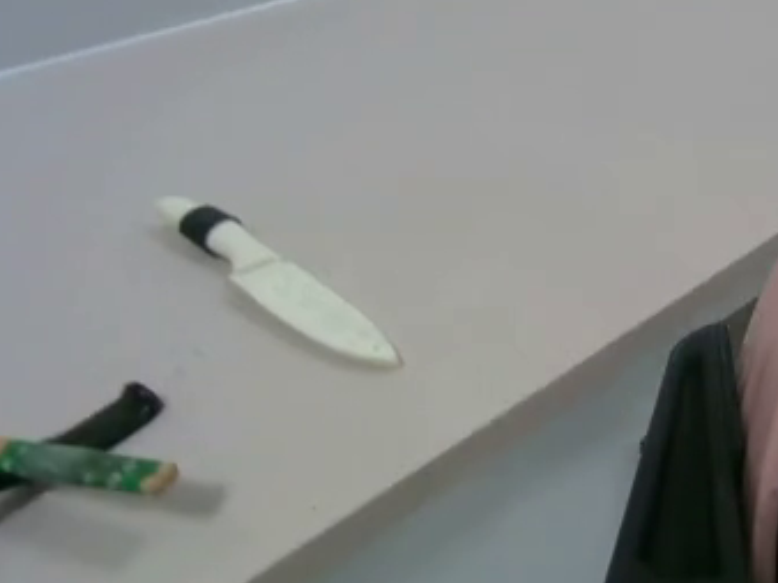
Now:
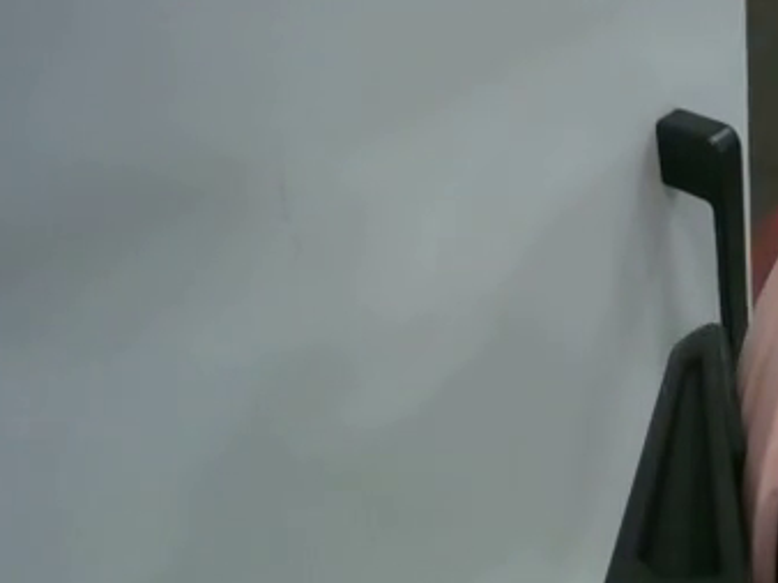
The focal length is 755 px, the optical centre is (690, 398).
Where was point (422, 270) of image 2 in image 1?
[524, 537]
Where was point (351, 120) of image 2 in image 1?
[506, 496]
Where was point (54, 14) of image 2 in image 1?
[426, 506]
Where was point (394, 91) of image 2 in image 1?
[524, 480]
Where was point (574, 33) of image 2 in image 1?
[602, 427]
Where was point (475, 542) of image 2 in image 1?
out of view
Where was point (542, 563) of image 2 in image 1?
out of view
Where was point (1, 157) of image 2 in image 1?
[402, 550]
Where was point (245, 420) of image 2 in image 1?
out of view
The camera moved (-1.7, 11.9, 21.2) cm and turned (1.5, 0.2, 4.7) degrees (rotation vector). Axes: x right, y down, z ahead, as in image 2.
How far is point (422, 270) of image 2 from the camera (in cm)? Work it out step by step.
In image 1: (524, 537)
Lens distortion: small
Corrected for the turn = (524, 537) rotated by (-1.5, -0.2, -4.7) degrees = (533, 571)
Shift in y = 571 - 270 = 301 px
Pixels from centre = 571 - 398 = 173 px
Depth = (focal length · move down - pixels from centre · move ahead) / shift = (755 · 11.9 - 173 · 21.2) / 301 = (8984.5 - 3667.6) / 301 = 5316.9 / 301 = 17.7 cm
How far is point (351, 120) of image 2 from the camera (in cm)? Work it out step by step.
In image 1: (506, 496)
Lens distortion: small
Corrected for the turn = (506, 496) rotated by (-1.5, -0.2, -4.7) degrees = (512, 531)
Shift in y = 531 - 120 = 411 px
Pixels from centre = 531 - 398 = 133 px
Depth = (focal length · move down - pixels from centre · move ahead) / shift = (755 · 11.9 - 133 · 21.2) / 411 = (8984.5 - 2819.6) / 411 = 6164.9 / 411 = 15.0 cm
